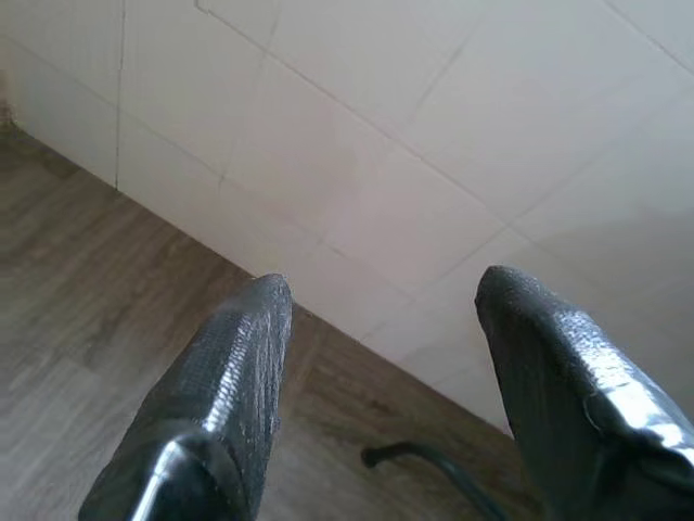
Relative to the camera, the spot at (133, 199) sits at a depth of 0.880 metres.
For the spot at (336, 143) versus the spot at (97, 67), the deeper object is the spot at (97, 67).
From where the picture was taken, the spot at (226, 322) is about 0.072 metres away.
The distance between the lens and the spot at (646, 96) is 0.421 metres.
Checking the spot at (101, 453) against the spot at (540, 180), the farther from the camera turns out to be the spot at (101, 453).
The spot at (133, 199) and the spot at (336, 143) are 0.501 metres apart.
